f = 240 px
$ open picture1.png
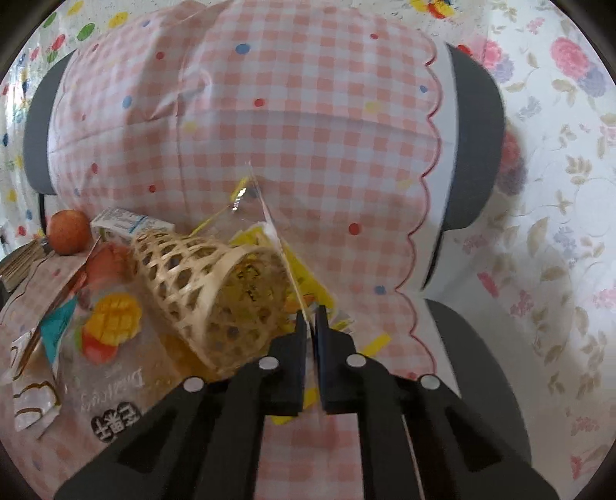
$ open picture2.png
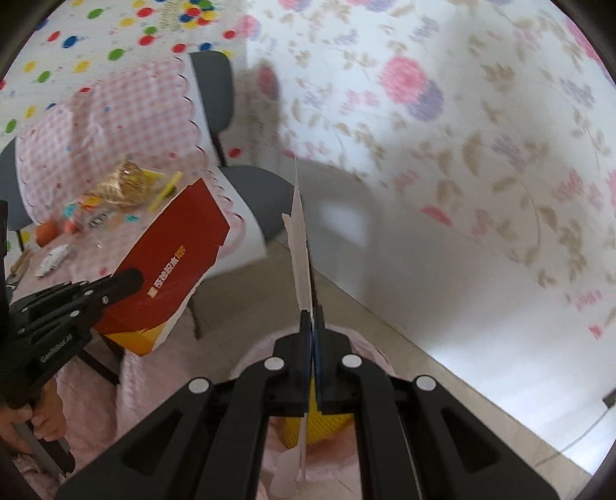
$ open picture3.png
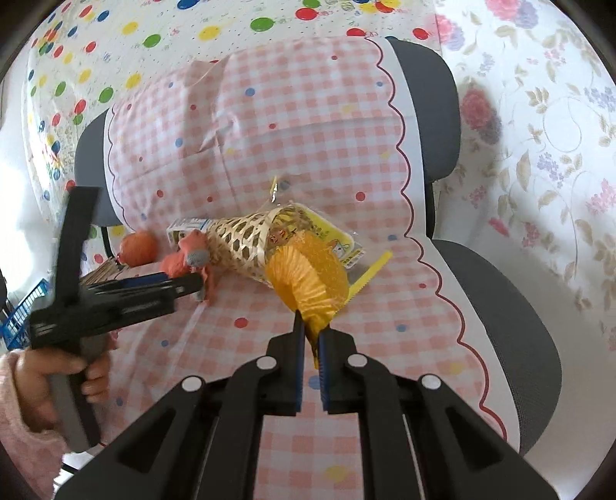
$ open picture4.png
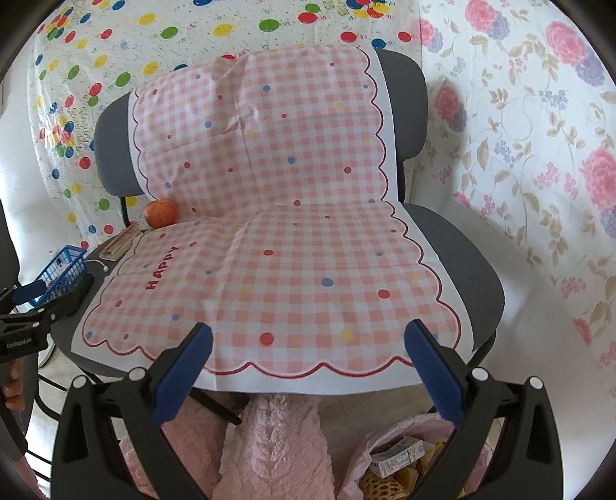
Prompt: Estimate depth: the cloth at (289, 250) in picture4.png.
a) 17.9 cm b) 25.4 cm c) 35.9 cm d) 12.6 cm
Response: c

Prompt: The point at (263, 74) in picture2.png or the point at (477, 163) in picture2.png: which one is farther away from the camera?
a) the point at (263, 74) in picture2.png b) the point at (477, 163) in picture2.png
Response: a

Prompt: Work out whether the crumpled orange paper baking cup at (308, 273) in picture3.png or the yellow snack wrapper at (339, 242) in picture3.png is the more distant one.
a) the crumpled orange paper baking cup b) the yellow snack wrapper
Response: b

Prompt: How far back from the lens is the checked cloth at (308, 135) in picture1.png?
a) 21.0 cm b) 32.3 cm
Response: a

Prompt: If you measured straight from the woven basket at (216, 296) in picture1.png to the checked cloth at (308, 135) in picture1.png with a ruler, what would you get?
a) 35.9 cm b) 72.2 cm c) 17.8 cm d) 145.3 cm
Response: c

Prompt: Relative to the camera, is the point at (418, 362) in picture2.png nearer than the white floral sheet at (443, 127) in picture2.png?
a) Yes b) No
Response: b

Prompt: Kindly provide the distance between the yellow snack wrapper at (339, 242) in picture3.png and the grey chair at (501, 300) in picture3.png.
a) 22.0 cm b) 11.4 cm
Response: a

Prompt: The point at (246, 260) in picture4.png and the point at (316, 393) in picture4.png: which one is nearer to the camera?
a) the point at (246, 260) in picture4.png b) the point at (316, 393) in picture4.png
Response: b

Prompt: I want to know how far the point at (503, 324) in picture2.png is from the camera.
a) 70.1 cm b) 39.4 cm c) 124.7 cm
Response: b

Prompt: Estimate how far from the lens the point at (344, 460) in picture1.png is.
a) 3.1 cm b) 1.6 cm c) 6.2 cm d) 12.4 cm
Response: d

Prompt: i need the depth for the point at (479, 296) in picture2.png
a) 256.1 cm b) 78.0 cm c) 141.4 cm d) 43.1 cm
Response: d

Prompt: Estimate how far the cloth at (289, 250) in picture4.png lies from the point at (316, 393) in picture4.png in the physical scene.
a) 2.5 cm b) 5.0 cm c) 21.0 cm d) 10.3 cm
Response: c

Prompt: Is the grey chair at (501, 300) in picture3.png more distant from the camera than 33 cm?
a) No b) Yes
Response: a

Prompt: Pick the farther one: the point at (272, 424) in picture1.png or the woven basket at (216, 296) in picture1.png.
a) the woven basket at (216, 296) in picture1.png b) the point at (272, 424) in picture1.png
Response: b

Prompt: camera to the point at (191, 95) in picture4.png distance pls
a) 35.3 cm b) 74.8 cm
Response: a

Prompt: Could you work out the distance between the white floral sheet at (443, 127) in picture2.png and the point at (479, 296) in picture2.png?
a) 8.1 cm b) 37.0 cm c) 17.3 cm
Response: b

